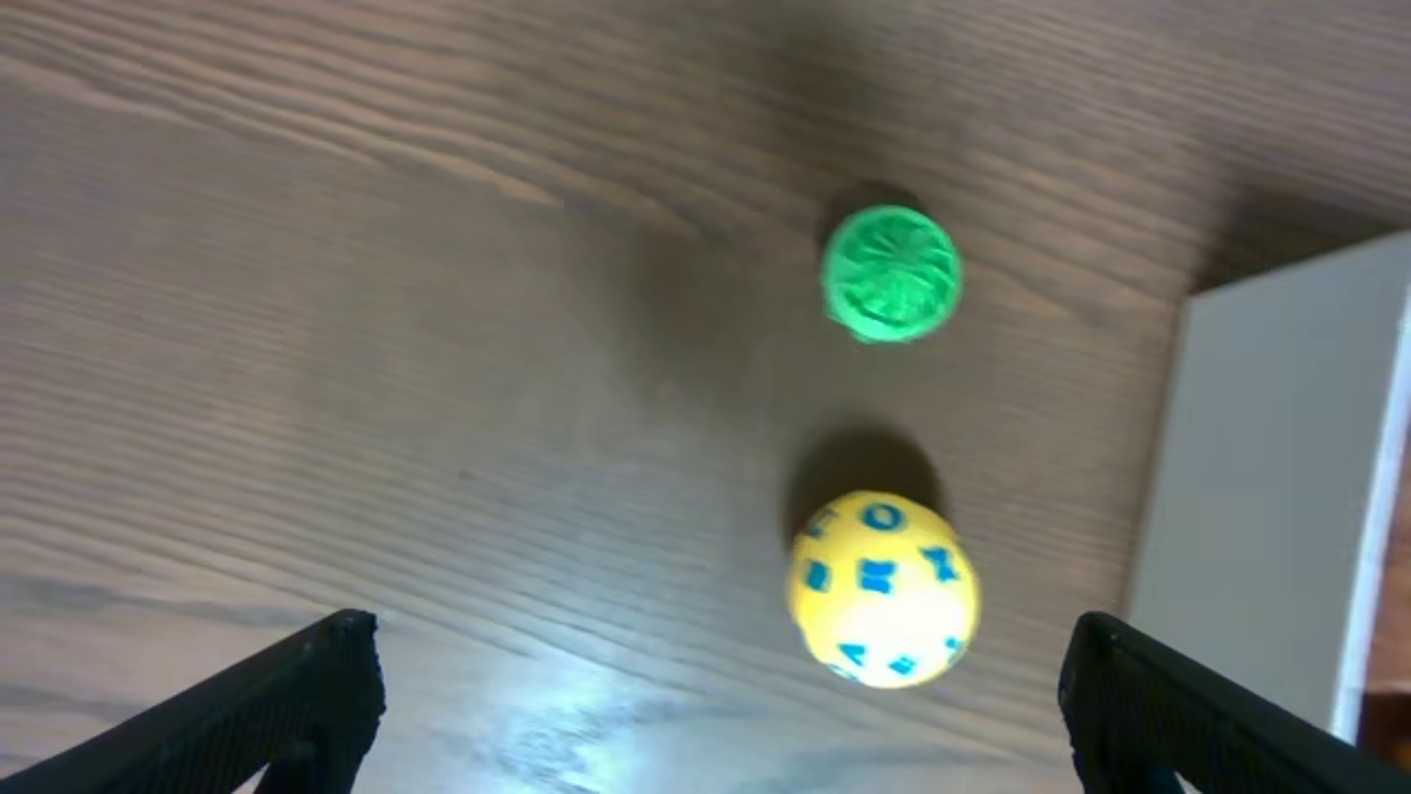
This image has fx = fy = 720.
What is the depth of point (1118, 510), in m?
0.30
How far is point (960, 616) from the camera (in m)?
0.23
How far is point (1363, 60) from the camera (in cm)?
31.6
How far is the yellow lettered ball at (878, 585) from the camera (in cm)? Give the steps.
Physical span: about 6.4 cm
Endpoints: (836, 500), (925, 678)
Span in pixels = sqrt((925 - 836)^2 + (678 - 500)^2) = 199 px
Depth = focal length * physical span / span in pixels = 720 * 6.4 / 199 = 23.2 cm
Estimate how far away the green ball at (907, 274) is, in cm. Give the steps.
Physical span: about 5.3 cm
Endpoints: (823, 274), (960, 274)
Span in pixels = 960 - 823 = 137 px
Depth = focal length * physical span / span in pixels = 720 * 5.3 / 137 = 27.9 cm
